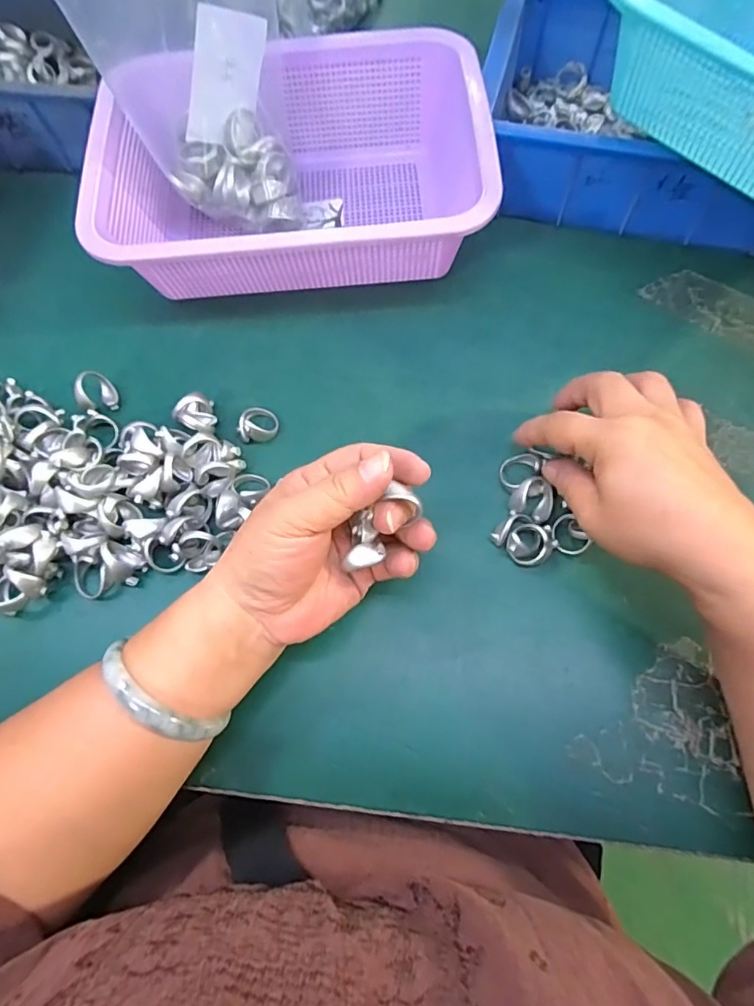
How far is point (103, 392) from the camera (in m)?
0.347
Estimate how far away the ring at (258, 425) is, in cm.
34.3
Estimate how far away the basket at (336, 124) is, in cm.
37.2
